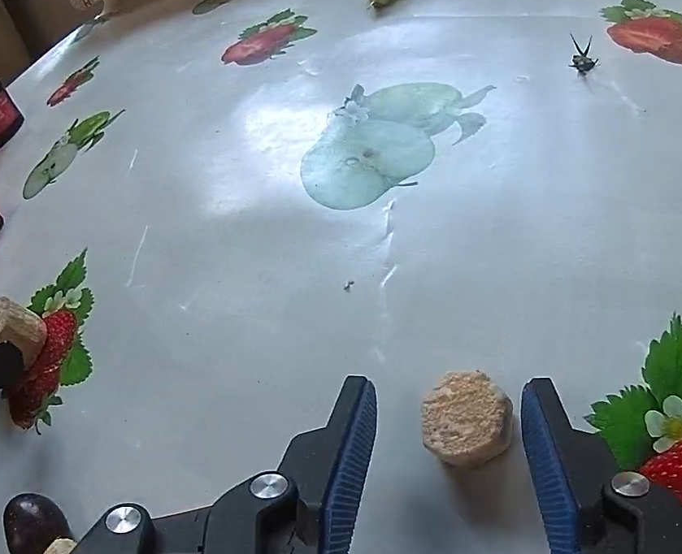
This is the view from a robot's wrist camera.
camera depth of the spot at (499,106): 21.3 cm
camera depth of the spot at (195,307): 19.4 cm
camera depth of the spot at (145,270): 21.8 cm
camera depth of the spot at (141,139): 30.1 cm
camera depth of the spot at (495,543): 11.1 cm
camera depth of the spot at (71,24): 166.0 cm
